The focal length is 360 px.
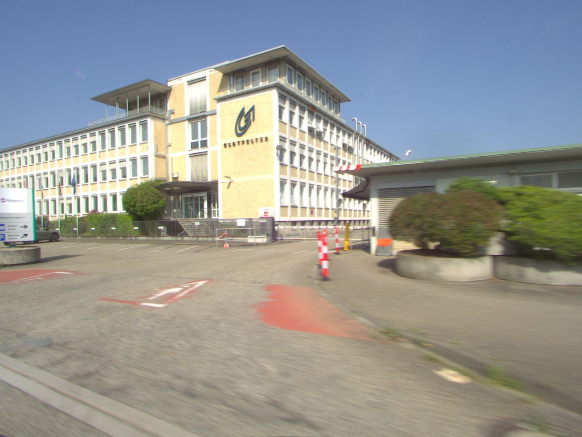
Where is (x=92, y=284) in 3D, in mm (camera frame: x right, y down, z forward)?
(-4899, 1561, 8671)

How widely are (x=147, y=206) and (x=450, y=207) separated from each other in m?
26.8

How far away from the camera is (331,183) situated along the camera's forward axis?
3819 cm

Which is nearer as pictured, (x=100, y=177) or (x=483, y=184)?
(x=483, y=184)

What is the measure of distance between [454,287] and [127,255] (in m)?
14.1

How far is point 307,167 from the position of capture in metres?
33.1

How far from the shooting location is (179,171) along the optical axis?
3633cm

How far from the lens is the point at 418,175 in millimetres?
13058

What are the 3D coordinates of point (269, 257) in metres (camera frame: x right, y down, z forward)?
(-0.86, 1.50, 14.37)

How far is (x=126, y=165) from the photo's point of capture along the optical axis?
37354 millimetres

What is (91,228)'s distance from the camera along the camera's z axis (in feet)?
118

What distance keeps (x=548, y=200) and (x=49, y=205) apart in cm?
5280

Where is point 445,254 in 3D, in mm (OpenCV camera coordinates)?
(3854, 866, 9003)

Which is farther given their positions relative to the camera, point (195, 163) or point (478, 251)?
point (195, 163)

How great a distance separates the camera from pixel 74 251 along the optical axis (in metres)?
19.2

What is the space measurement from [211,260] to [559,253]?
10.6m

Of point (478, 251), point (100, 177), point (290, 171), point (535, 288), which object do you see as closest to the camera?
point (535, 288)

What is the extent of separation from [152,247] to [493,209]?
58.5 feet

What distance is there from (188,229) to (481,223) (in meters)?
25.3

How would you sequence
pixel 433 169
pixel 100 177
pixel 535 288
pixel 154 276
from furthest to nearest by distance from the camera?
pixel 100 177, pixel 433 169, pixel 154 276, pixel 535 288

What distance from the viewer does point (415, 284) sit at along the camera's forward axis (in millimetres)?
7899

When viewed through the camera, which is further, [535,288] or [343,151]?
[343,151]

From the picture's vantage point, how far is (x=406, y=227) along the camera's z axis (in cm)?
965
